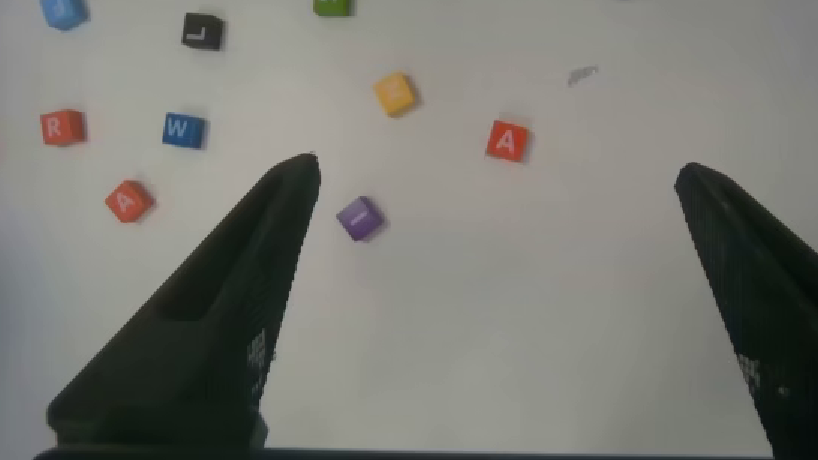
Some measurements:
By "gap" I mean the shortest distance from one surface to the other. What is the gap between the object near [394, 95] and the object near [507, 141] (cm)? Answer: About 7 cm.
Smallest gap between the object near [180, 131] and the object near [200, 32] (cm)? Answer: About 6 cm.
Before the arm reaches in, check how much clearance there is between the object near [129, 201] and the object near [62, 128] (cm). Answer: About 7 cm.
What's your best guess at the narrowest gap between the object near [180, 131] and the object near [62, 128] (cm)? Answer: About 9 cm.
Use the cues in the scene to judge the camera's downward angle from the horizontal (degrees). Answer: About 78°.
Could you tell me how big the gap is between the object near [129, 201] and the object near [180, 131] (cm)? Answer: About 5 cm.
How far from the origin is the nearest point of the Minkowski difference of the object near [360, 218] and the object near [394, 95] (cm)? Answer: About 8 cm.
